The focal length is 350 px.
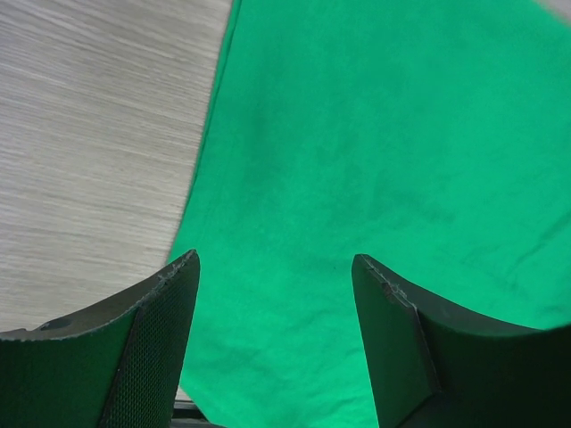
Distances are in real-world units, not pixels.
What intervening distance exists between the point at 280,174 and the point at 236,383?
18.7 cm

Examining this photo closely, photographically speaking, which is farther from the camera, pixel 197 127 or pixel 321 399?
pixel 321 399

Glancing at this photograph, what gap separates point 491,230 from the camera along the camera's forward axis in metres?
0.317

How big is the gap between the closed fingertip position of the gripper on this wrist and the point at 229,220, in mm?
121

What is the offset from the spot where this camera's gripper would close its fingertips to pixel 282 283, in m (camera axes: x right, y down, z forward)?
(0.000, 0.037, 0.139)

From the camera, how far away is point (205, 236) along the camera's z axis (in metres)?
0.263

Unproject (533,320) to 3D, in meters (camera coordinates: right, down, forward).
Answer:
(0.261, 0.110, 0.365)

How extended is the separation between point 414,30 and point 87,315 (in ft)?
0.888

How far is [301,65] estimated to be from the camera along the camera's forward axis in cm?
24.1

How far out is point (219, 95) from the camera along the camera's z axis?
236mm

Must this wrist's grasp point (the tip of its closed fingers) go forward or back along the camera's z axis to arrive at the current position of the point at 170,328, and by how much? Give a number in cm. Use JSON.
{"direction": "back", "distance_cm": 4.1}

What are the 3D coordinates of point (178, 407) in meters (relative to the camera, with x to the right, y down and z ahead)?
(-0.095, 0.169, 0.305)

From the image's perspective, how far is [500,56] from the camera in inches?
10.70

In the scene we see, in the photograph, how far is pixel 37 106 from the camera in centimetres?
21.5

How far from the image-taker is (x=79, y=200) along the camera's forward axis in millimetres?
237

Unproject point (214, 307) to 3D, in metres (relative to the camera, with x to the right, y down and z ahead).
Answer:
(-0.058, 0.073, 0.281)

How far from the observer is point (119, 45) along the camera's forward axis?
0.215 m

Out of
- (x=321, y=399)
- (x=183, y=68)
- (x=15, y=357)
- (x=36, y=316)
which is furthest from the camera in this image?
(x=321, y=399)

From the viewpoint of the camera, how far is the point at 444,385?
0.224 feet

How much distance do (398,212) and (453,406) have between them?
23.5 cm

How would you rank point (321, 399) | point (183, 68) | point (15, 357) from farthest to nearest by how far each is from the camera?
point (321, 399) → point (183, 68) → point (15, 357)

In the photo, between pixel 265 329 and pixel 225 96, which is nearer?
pixel 225 96

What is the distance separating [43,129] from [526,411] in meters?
0.267

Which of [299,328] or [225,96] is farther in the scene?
[299,328]

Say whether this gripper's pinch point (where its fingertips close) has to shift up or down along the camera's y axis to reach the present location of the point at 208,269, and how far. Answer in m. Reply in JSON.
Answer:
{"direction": "down", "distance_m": 0.023}

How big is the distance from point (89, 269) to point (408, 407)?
24.0 cm

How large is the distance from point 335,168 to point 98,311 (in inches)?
8.31
